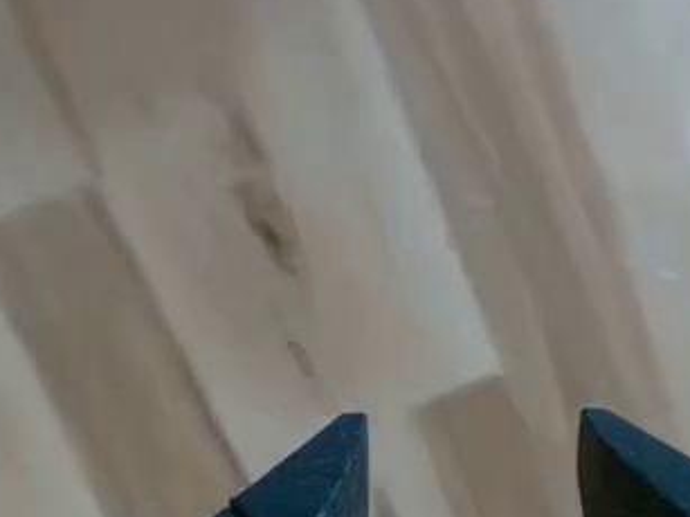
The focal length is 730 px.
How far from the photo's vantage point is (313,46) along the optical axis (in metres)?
0.228

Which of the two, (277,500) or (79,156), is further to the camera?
(79,156)

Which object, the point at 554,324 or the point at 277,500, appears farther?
the point at 554,324

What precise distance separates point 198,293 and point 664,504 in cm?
17.4

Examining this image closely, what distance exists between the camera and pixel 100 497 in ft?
0.740

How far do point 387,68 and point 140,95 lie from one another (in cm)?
7.4

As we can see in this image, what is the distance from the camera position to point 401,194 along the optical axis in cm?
23.0

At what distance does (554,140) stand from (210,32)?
11.1 centimetres

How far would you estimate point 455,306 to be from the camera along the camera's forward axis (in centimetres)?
23.2

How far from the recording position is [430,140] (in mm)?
230

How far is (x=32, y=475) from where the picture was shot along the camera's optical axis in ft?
0.735

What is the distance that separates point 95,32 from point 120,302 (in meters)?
0.079

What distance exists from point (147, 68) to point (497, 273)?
0.404ft

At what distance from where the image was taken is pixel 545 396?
0.234 meters

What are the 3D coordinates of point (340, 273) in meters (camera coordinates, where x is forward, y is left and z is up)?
(0.229, 0.001, -0.005)

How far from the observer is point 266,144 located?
22.7 cm

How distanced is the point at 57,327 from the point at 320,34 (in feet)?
0.388

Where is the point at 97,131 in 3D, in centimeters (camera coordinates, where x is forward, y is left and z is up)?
(22.4, 7.2, 3.7)

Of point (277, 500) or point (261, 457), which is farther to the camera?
point (261, 457)

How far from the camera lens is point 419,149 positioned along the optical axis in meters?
0.230

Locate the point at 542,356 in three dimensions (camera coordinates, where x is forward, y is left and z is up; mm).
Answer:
(234, -65, -32)
